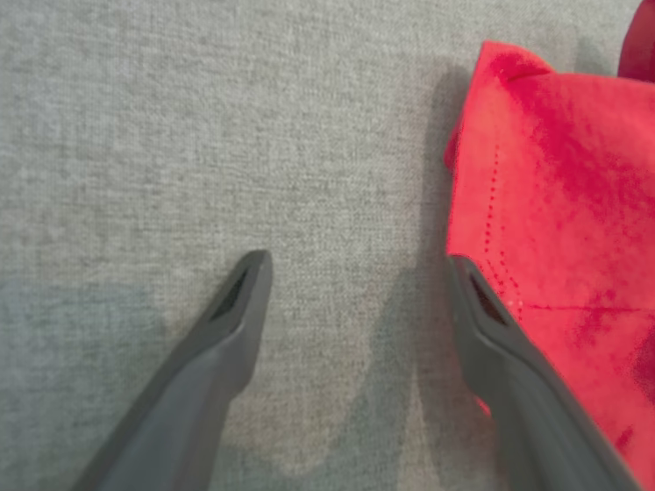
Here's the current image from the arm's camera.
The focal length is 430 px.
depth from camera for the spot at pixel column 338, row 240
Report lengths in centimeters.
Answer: It's 10.4 cm away.
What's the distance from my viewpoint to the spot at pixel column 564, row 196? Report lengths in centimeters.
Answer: About 11.0 cm from the camera.
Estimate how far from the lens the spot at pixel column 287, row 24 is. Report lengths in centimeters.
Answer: Close to 10.5 cm.
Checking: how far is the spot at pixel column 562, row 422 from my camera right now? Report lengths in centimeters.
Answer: That's 6.2 cm.
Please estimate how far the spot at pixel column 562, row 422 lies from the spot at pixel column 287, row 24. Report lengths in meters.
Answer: Estimated: 0.102 m.
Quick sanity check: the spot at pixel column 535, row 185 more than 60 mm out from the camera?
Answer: Yep
